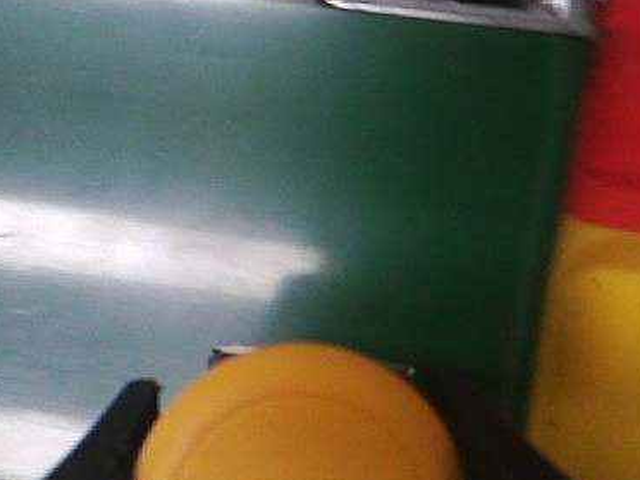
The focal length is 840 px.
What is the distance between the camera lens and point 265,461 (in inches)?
3.44

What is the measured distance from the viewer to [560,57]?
0.24 metres

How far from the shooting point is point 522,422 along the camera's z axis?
234mm

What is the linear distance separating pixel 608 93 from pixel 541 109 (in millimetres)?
80

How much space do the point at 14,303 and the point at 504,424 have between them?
0.580ft

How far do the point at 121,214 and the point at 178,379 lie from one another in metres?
0.05

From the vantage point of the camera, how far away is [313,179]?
23.9 centimetres

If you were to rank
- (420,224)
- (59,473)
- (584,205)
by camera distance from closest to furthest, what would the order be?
(59,473) → (420,224) → (584,205)

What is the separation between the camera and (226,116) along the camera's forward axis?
240 millimetres

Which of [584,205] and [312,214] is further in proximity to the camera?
[584,205]

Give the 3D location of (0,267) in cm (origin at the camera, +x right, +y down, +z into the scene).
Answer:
(-9.1, 0.8, 24.0)

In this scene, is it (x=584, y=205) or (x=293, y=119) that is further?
(x=584, y=205)

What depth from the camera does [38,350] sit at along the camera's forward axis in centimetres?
23.8

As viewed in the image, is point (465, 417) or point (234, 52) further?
point (234, 52)

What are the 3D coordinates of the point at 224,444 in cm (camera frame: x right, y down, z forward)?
(-1.0, 2.1, 8.8)

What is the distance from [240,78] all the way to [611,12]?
0.15 meters

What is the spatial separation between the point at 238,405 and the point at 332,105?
161mm

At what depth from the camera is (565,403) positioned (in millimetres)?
300

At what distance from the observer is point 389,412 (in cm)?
9.0

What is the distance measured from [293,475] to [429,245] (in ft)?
0.51

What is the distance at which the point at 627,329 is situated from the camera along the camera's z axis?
0.30 m

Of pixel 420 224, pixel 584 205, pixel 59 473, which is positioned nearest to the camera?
pixel 59 473

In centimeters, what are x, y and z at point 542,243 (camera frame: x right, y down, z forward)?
(6.1, 0.1, 23.7)
